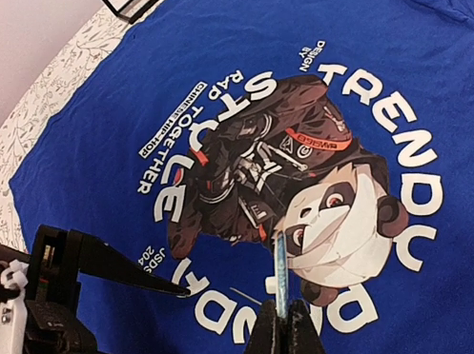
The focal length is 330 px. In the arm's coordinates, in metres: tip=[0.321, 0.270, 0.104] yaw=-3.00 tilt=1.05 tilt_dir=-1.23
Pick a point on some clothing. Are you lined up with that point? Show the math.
Clothing: pixel (385, 124)
Going straight down, the gripper lands at: (336, 318)
Error right in the image ≈ 0.047 m
Error up in the image ≈ 0.125 m
Image right, in the arm's axes = (cos(yaw), sin(yaw)) = (cos(-3.00), sin(-3.00)) = (-0.990, -0.141)
Image up, in the arm's axes = (-sin(yaw), cos(yaw)) = (0.141, -0.990)
Move = error right × image right + error up × image up = 0.047 × (-0.990, -0.141) + 0.125 × (0.141, -0.990) = (-0.029, -0.130) m
Target = tip + move = (0.321, 0.270) + (-0.029, -0.130) = (0.292, 0.140) m
Length of the move = √((-0.029)² + (-0.130)²) = 0.133 m
Lined up (within 0.02 m)? 0.133 ≥ 0.02, so no
